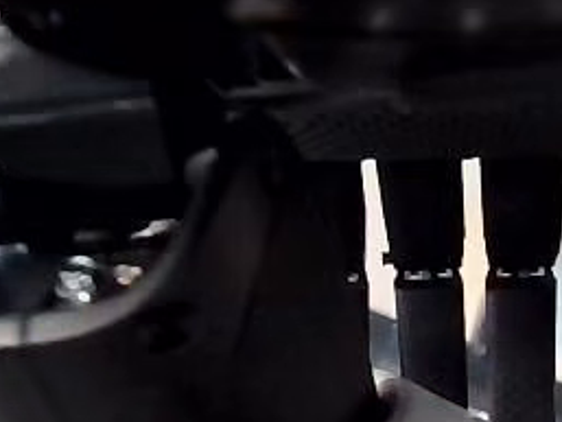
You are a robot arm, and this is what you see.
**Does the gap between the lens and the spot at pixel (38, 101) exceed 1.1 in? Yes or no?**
yes

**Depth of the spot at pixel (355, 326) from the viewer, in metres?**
around 0.076 m

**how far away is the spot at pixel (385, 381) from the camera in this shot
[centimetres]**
around 9.5 cm

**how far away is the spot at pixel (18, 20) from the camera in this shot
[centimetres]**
around 5.9 cm

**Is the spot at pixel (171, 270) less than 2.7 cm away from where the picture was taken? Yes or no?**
no

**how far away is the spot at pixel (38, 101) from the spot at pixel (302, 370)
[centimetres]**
around 3.5 cm

